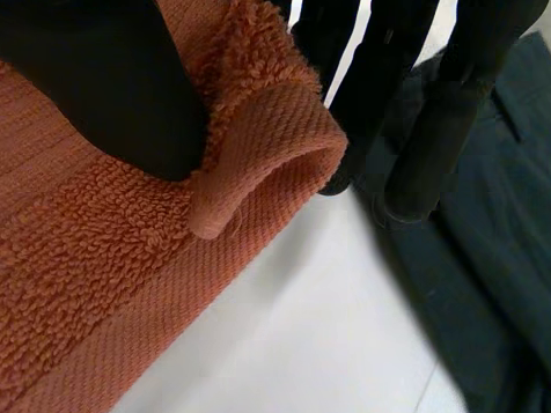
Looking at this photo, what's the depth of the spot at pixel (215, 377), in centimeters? 16 cm.
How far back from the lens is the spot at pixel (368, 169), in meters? 0.24 m.
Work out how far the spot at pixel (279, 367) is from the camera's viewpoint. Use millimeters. 176 mm.
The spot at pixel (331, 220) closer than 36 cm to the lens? Yes.
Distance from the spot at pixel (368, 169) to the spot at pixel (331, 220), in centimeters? 4 cm.
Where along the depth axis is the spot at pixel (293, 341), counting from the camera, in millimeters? 184 mm.
